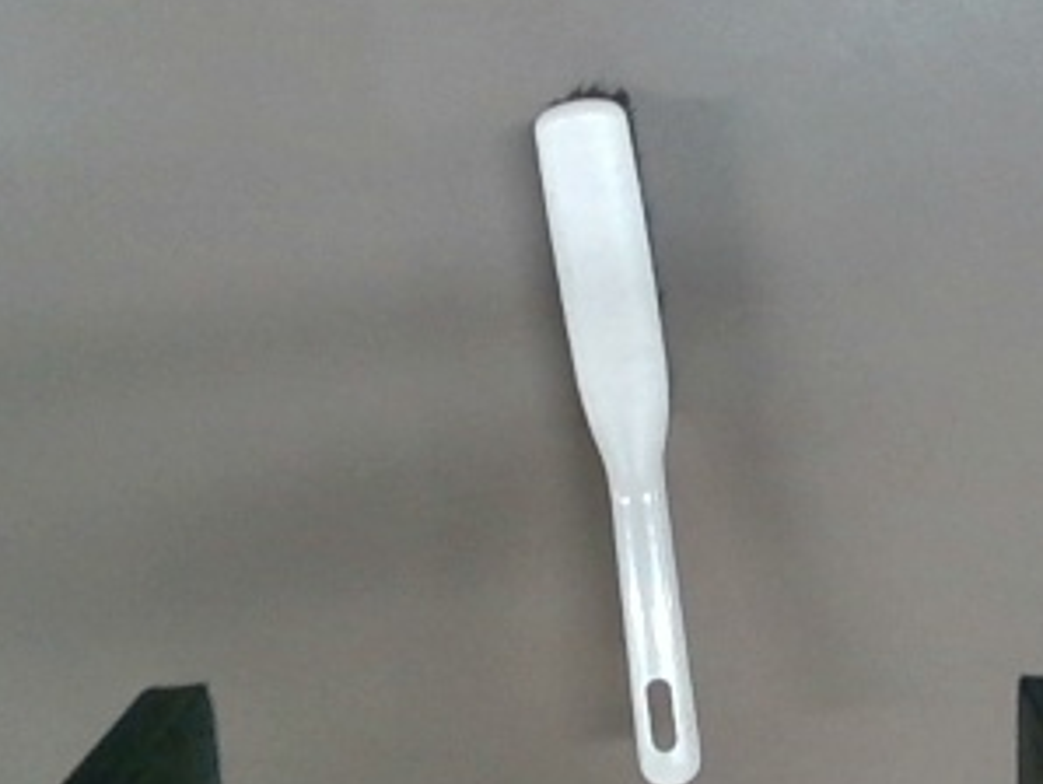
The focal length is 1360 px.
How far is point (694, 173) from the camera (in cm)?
59.4
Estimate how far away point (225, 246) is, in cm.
60.2
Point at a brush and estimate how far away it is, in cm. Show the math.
Location: (586, 152)
Endpoints: (577, 97), (688, 781)
Apparent span = √((688 - 577)² + (781 - 97)²) = 693 px
Real span ≈ 27.5 cm
Distance = focal length × real span / apparent span = 1360 × 27.5 / 693 = 54.0 cm
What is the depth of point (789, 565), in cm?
60.9
